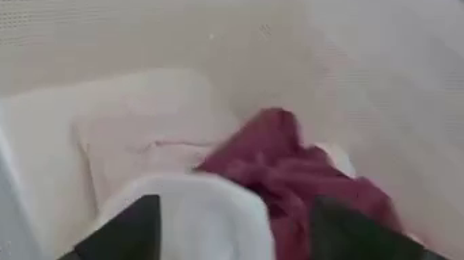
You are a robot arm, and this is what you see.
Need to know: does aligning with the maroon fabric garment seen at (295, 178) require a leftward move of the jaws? No
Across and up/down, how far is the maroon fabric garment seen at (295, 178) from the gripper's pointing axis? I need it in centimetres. It's 4.7 cm to the right and 4.9 cm down in the gripper's frame.
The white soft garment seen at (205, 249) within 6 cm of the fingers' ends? No
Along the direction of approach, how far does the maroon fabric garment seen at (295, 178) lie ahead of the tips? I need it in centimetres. The maroon fabric garment seen at (295, 178): 12.5 cm.
